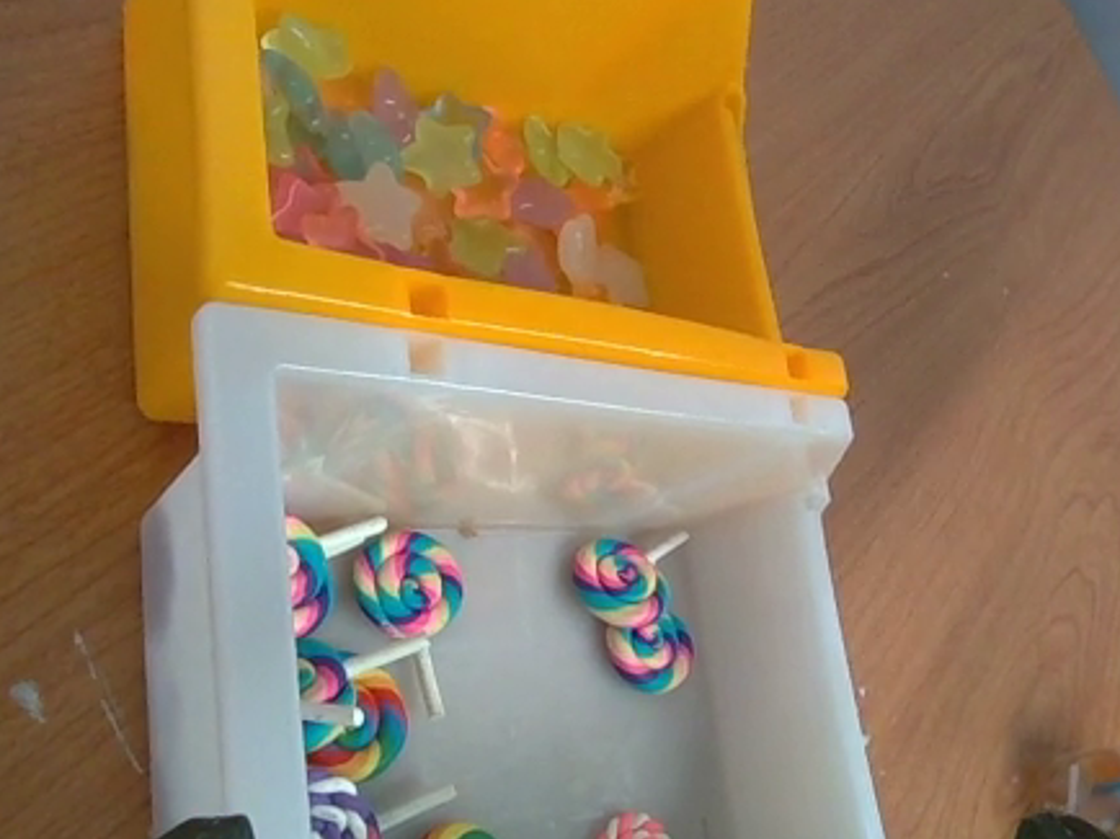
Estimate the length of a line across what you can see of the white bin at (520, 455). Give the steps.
True size ≈ 16.0 cm
Edges: (153, 765), (837, 620)
Size in the image = √((837 − 153)² + (765 − 620)²) = 699 px
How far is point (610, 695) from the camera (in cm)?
25.9
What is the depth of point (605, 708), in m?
0.257
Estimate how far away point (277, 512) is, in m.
0.139
